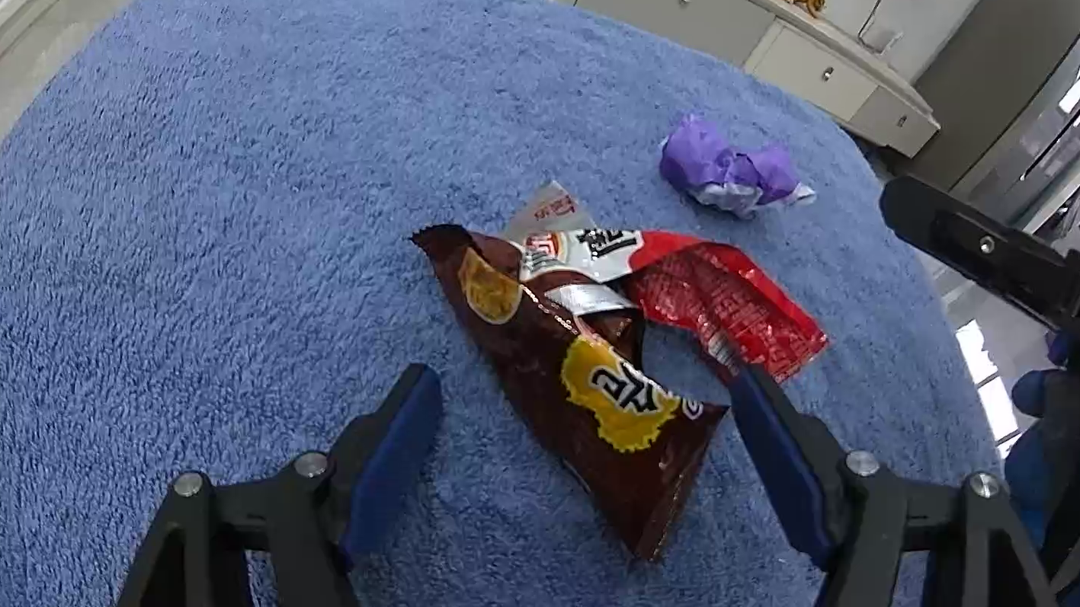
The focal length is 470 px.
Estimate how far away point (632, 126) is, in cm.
24.0
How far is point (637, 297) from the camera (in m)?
0.148
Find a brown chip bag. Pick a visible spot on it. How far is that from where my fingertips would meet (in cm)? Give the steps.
Where the fingertips would meet: pixel (588, 365), depth: about 13.1 cm
Brown chip bag: pixel (634, 442), depth: about 10.5 cm
Ahead = object depth - fingertip depth = 10.5 - 13.1 = -2.6 cm
Right of the fingertips: about 1.1 cm
Down from the fingertips: about 1.3 cm
Distance = sqrt(ahead^2 + right^2 + down^2) = sqrt((-2.6)^2 + 1.1^2 + 1.3^2) = 3.1 cm
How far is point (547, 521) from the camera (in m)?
0.109
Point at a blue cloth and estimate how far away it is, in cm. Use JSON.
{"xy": [206, 281], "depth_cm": 10.5}
